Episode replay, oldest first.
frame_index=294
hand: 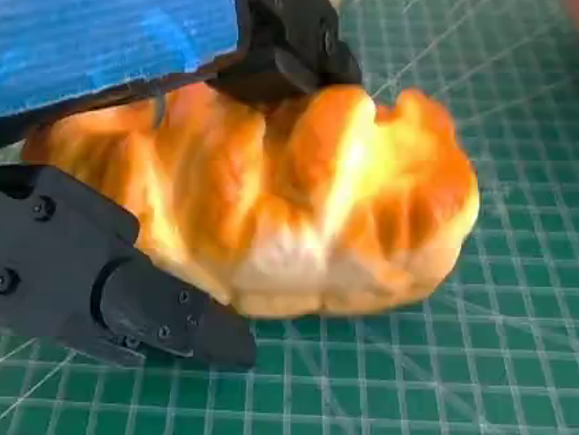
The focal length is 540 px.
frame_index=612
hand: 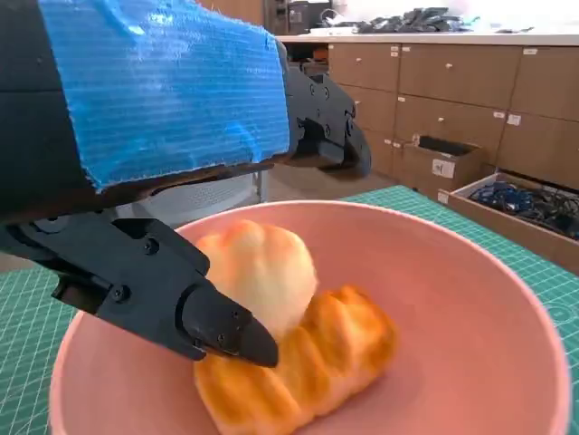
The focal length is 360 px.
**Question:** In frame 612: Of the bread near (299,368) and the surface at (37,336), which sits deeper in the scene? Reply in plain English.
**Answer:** Probably the surface at (37,336).

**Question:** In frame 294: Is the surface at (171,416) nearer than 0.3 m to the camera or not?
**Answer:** Yes

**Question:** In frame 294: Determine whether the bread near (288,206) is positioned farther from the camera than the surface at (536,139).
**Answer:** No

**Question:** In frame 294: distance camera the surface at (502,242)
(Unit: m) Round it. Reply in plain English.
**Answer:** Estimated at 0.16 m.

